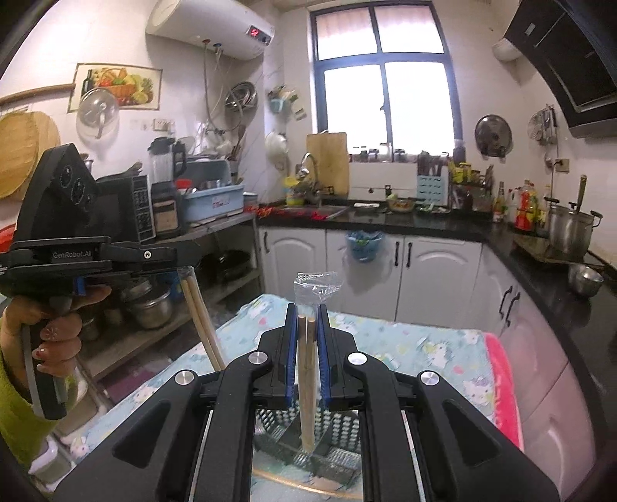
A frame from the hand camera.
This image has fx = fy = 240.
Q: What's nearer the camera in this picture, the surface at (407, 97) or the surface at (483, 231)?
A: surface at (483, 231)
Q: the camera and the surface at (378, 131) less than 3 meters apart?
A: Yes.
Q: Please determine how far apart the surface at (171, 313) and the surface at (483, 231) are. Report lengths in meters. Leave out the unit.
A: 1.51
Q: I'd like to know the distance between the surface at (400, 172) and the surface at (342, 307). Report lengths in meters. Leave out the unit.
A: 0.98
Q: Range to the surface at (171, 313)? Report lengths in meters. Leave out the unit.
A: 0.89
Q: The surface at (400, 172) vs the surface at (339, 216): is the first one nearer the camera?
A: No.
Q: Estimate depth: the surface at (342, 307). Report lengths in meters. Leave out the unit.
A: 1.34
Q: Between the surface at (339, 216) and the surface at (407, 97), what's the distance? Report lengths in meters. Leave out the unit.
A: 1.11
